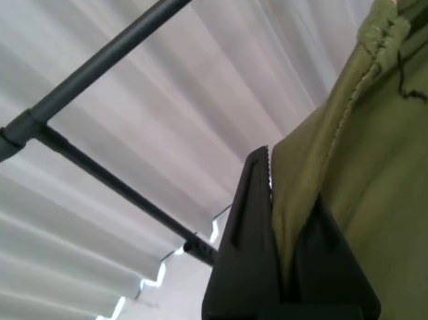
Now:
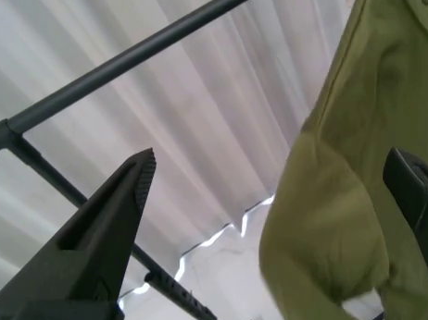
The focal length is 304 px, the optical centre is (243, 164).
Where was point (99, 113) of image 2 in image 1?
[119, 88]
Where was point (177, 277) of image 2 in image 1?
[211, 241]
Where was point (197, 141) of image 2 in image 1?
[218, 106]
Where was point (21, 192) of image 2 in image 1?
[57, 173]
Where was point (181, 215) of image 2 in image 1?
[209, 180]
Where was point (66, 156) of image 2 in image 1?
[92, 134]
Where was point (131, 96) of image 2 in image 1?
[146, 66]
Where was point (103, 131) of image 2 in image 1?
[124, 106]
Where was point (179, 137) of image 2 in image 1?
[199, 103]
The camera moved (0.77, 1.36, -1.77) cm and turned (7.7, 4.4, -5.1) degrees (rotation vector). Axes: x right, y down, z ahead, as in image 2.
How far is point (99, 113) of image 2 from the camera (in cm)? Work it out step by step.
Same point in image 1: (119, 88)
Lens distortion: small
With the camera's turn undone = (119, 88) rotated by (-7.7, -4.4, 5.1) degrees = (100, 117)
Disparity in y = 117 - 113 = 4 px, too small to triangulate
Estimated depth: about 114.5 cm
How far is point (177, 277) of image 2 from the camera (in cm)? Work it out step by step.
Same point in image 1: (211, 241)
Lens distortion: small
With the camera's turn undone = (211, 241) rotated by (-7.7, -4.4, 5.1) degrees = (176, 283)
Disparity in y = 283 - 277 = 6 px, too small to triangulate
Estimated depth: about 153.0 cm
